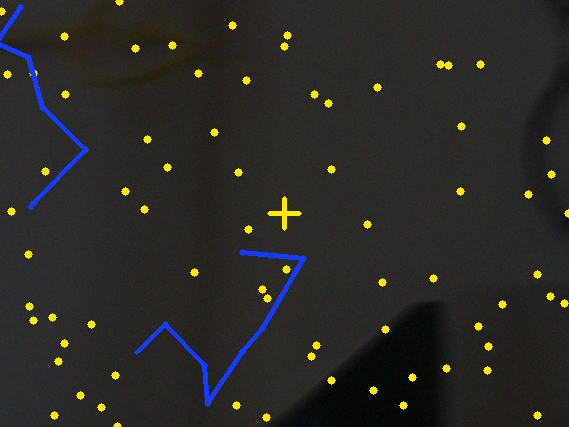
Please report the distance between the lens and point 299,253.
I'd estimate 17.3 cm.

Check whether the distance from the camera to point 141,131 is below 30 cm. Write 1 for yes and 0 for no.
1

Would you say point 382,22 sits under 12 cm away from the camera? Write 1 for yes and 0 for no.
0

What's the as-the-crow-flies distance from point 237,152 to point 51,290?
5.4 cm

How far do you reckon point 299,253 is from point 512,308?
I'd say 5.0 cm.

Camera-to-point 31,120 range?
Depth: 21.3 cm.

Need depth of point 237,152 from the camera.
18.8 cm from the camera.

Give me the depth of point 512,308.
Approximately 15.2 cm.

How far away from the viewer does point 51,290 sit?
Somewhere near 19.3 cm.

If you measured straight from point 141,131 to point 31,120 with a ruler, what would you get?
Best guess: 3.2 cm.

